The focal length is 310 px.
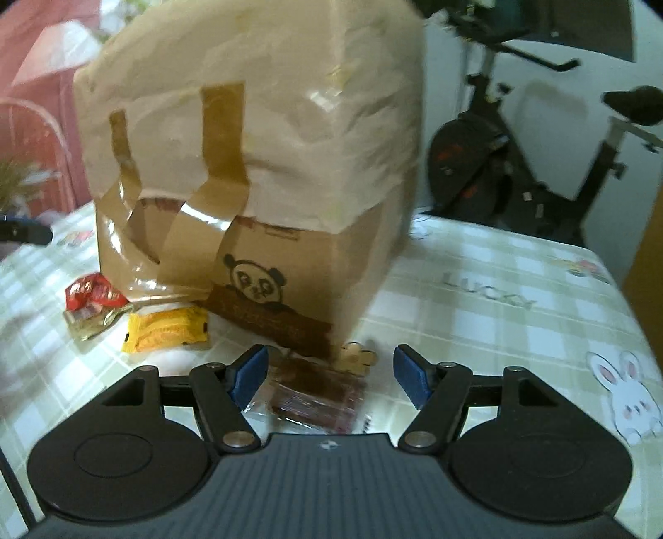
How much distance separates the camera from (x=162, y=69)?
12.4 cm

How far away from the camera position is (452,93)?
1268 millimetres

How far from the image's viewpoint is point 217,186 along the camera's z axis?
0.148 m

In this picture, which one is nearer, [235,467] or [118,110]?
[235,467]

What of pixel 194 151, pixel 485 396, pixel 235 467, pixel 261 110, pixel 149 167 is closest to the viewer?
pixel 235 467

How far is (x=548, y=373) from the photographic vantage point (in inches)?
6.63

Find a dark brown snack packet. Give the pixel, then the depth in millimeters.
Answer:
(315, 398), 169 millimeters

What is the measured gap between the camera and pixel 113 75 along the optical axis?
14.0cm

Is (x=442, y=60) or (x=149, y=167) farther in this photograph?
(x=442, y=60)

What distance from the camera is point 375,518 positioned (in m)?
0.036

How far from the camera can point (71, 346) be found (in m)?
0.191

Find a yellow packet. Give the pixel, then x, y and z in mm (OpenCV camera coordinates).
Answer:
(168,330), at (-115, 40, 198)

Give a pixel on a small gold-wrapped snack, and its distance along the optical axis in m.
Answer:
(93, 321), 0.208 m

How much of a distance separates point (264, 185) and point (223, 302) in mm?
105

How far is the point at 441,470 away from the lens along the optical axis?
46 millimetres

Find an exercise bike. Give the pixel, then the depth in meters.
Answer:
[518,165], 0.889 meters

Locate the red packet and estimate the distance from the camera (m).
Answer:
(93,292), 0.227 m

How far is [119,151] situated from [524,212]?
1106mm

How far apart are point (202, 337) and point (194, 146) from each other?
13.0 centimetres

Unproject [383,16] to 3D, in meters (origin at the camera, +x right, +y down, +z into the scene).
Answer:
(0.026, -0.125, 0.110)

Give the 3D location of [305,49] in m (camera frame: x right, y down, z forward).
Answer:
(-0.009, -0.087, 0.096)

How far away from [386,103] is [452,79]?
4.966 feet
